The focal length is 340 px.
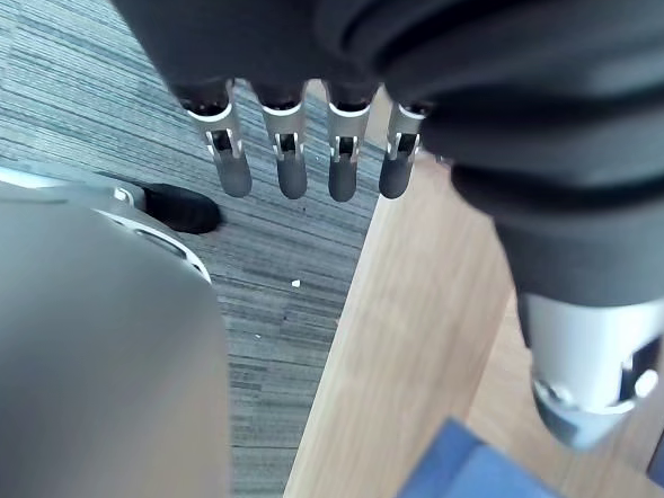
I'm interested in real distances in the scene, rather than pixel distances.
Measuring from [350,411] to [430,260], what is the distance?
33.5 cm

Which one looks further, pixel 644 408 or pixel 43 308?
pixel 644 408

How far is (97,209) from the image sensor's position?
0.500 ft

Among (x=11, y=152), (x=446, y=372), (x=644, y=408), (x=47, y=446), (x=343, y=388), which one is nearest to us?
(x=47, y=446)

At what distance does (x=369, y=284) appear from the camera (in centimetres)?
64.1

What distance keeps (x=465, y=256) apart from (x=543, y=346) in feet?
2.210

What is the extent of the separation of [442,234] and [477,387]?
37.2 centimetres

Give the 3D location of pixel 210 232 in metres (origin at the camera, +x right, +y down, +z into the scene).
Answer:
(-0.205, -0.028, 0.581)

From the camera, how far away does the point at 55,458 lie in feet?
0.252

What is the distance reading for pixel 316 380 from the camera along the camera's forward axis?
27.58 inches

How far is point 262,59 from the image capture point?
0.063m

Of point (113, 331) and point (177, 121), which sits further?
point (177, 121)

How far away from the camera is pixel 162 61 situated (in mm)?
69

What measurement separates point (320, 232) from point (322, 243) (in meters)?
0.022

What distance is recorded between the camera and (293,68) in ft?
0.210

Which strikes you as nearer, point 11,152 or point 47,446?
point 47,446

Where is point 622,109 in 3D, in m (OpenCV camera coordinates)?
(0.029, -0.014, 0.035)

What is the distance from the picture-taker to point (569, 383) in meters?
0.067

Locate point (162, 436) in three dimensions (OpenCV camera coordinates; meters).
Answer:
(-0.050, 0.055, 0.101)

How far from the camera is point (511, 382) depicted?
71.6cm

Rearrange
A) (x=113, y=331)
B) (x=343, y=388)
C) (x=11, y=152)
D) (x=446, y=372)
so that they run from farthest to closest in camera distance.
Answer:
(x=446, y=372) → (x=343, y=388) → (x=11, y=152) → (x=113, y=331)

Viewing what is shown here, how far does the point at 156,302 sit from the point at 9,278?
0.039 m

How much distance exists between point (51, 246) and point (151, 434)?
62 mm
